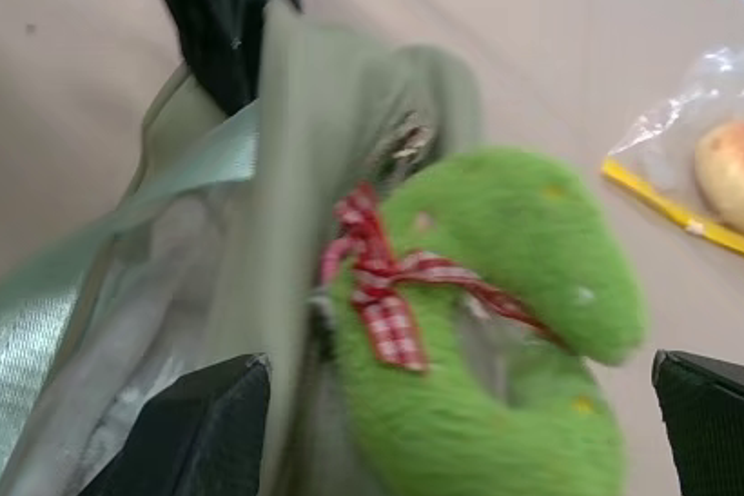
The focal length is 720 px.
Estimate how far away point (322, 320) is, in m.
0.120
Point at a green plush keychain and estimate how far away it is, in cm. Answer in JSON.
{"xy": [510, 480], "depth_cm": 9.7}
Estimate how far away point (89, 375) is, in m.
0.144
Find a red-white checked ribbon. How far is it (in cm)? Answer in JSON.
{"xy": [387, 315], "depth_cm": 11.1}
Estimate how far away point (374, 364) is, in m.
0.108
